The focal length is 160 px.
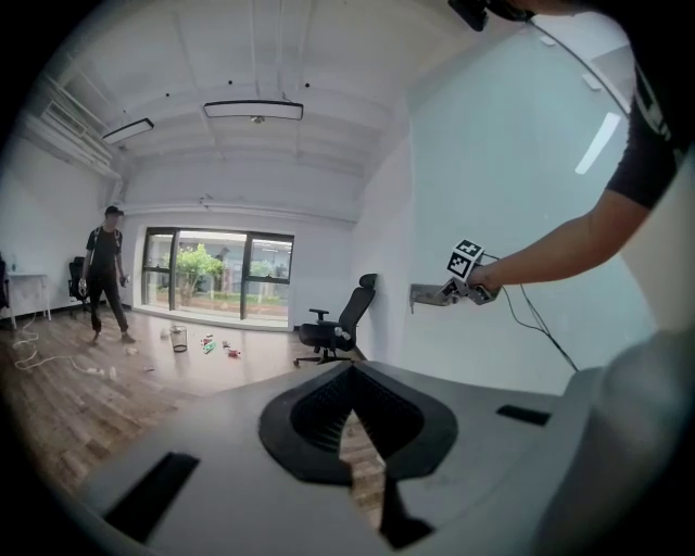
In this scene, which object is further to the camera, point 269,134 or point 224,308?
point 224,308

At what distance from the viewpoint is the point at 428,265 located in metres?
0.631

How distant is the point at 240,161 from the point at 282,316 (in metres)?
3.129

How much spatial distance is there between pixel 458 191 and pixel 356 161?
2.811 meters

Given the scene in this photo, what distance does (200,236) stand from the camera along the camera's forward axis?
102.12 inches

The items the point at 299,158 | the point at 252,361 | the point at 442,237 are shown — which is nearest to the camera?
the point at 442,237

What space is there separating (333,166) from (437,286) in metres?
3.042

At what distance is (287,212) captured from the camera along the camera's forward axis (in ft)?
7.911

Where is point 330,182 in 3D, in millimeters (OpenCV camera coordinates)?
(-343, -1774, 2775)

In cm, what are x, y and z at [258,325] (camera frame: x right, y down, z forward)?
(-168.5, 87.5, 278.0)

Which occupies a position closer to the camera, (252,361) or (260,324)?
(252,361)

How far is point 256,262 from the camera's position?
2923mm

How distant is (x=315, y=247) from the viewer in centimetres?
287.3

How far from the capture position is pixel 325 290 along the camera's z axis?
2933 mm

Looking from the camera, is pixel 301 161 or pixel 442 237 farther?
pixel 301 161

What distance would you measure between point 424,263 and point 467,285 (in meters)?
0.296

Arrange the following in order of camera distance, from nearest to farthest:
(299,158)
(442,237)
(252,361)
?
(442,237) → (252,361) → (299,158)

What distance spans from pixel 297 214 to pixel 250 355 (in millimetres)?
2178

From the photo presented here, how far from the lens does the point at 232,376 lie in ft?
4.297

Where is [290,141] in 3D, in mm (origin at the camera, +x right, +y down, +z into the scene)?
(-983, -2296, 2188)

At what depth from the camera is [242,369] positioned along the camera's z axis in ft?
4.805

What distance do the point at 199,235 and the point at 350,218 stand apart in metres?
3.060

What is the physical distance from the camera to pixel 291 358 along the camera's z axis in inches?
75.68
